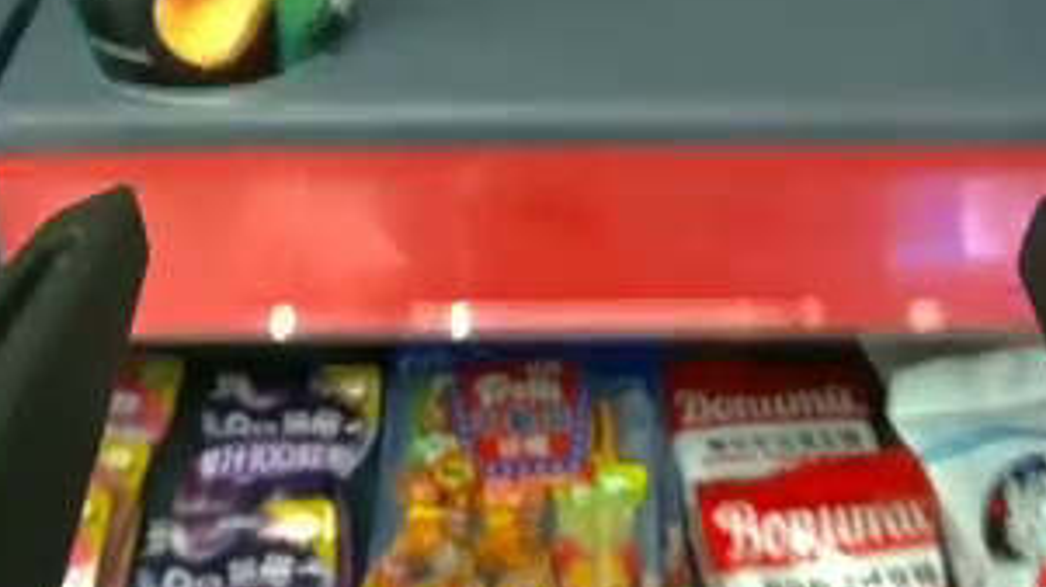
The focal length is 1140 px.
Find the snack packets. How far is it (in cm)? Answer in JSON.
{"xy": [509, 560], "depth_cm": 59.0}
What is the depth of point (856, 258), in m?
0.247
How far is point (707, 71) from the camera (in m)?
0.257
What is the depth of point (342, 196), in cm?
24.3
